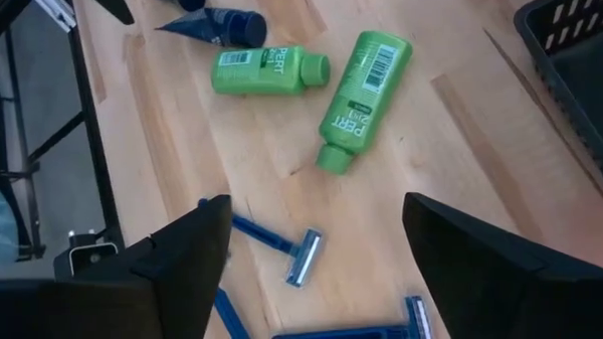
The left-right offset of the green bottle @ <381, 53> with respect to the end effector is 0.05 meters right.
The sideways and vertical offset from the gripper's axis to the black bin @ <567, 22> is 0.13 meters right and 0.06 meters up.
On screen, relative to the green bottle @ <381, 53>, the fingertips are lower.
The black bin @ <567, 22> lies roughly 0.17 meters from the fingertips.
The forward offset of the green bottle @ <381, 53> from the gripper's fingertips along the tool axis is 0.13 meters.
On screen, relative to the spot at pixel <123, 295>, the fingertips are higher.
